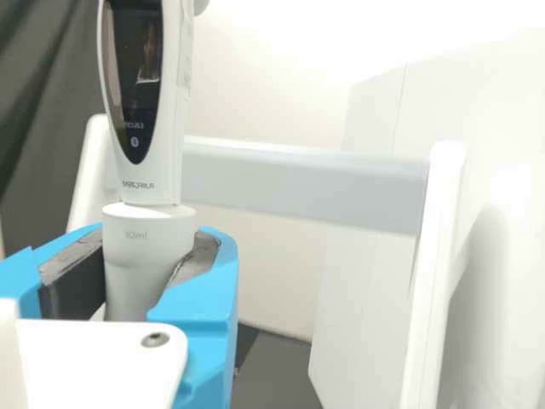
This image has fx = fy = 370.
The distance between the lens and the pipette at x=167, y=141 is 10.4 cm.
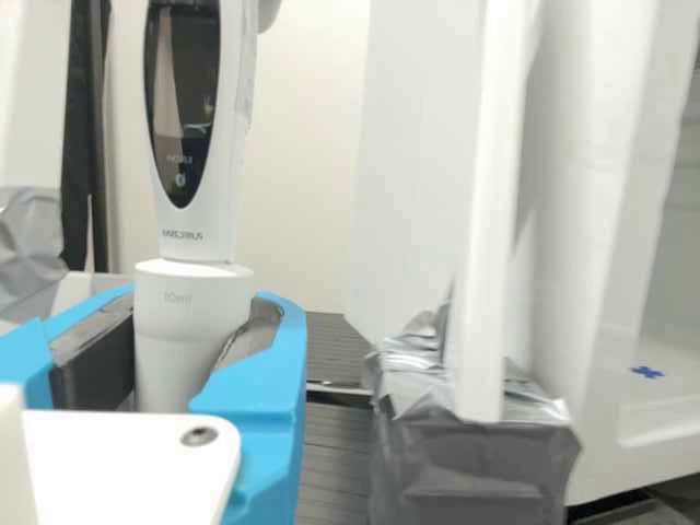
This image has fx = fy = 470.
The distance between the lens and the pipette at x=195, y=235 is 10.8 cm.
